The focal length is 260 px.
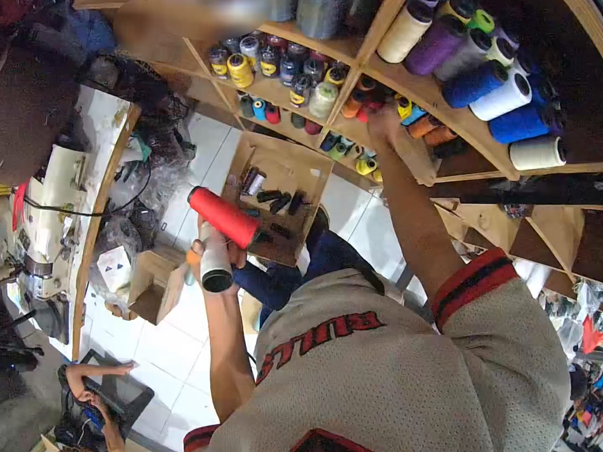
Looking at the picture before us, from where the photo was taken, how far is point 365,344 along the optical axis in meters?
0.218

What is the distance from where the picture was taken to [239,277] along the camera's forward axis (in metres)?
0.370

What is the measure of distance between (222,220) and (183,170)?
1.035 metres

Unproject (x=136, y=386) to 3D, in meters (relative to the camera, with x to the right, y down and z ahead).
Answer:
(-1.086, 1.093, 1.234)

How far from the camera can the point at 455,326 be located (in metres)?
0.191

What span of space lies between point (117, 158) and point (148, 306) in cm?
86.0

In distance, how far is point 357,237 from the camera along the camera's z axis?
1325mm

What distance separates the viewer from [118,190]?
101.0 cm

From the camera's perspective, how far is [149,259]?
1095mm

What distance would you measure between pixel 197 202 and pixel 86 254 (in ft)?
1.839

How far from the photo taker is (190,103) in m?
1.178

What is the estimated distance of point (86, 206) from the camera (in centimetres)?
53.7

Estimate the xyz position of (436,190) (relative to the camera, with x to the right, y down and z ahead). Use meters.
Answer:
(0.391, -0.102, 0.671)

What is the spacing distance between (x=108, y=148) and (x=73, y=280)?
0.440 meters

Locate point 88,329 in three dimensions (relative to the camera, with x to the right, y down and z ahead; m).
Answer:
(-1.543, 0.771, 1.308)

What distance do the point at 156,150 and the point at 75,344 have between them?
0.904 m

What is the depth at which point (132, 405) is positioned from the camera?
3.738 feet
